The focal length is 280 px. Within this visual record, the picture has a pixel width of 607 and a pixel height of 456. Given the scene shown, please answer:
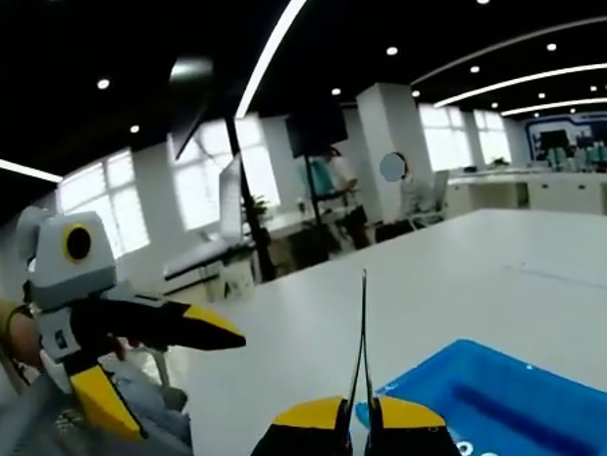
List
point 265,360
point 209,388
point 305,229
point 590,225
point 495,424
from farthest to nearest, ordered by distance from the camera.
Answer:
point 305,229 > point 590,225 > point 265,360 > point 209,388 > point 495,424

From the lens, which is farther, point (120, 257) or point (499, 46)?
point (120, 257)

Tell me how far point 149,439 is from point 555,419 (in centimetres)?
35.0

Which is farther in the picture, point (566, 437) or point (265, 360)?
point (265, 360)

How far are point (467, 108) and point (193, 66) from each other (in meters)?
6.086

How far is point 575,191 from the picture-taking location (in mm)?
1555

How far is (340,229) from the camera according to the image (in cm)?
258.2

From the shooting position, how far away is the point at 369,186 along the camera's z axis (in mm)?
4736

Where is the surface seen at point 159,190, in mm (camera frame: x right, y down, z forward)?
(-2192, -608, 3875)

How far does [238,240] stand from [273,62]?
123.94 inches

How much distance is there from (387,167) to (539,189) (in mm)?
1487

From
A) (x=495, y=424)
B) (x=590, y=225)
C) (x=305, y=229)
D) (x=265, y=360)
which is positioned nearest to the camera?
(x=495, y=424)

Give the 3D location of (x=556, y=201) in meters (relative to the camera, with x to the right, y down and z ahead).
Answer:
(2.206, -0.327, 1.758)

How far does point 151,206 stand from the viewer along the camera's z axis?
383.3cm

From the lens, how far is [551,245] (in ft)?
1.494

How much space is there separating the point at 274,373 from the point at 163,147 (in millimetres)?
4408

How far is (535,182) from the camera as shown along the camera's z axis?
77.18 inches

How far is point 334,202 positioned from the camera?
2350mm

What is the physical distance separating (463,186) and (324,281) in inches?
112.73

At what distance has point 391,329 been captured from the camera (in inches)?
14.00

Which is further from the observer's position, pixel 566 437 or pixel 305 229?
pixel 305 229

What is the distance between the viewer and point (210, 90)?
1.977ft

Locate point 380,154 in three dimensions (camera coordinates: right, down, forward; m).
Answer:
(1.123, -1.135, 4.073)
